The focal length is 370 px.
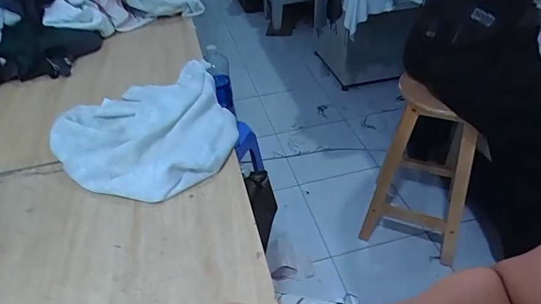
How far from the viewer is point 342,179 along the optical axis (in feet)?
5.532

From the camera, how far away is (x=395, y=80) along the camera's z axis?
2.264 metres

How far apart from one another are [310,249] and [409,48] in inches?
31.39

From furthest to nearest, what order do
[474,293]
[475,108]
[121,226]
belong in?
[475,108] → [121,226] → [474,293]

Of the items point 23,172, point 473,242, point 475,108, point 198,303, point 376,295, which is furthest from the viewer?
point 473,242

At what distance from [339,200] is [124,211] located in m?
1.133

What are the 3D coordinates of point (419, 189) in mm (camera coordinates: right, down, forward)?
(656, 164, 1643)

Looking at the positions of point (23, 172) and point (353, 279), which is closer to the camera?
point (23, 172)

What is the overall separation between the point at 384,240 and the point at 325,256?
0.794ft

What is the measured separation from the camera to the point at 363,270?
1.357m

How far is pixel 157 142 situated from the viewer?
693 millimetres

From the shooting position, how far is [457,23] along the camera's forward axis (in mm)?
904

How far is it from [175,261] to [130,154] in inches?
9.13

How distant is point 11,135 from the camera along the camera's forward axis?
756 millimetres

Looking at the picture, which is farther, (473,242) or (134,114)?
(473,242)

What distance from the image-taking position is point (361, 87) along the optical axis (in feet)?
7.125

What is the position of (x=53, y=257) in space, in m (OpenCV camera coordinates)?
(-0.313, 0.153, 0.539)

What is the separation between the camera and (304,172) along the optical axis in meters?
1.717

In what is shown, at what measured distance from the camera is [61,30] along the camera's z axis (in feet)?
3.173

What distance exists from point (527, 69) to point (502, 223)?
2.353 ft

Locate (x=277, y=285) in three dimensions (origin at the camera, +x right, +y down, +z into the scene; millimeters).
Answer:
(25, 471, 1309)

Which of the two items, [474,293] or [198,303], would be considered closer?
[474,293]

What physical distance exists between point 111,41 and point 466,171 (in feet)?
3.664
